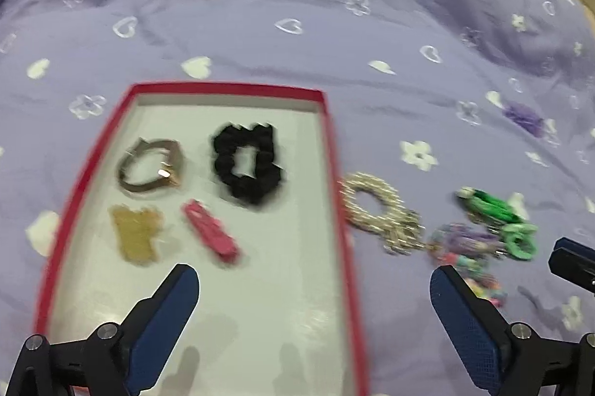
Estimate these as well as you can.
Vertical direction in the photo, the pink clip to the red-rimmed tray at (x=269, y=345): down.
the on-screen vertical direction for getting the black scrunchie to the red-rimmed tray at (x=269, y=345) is down
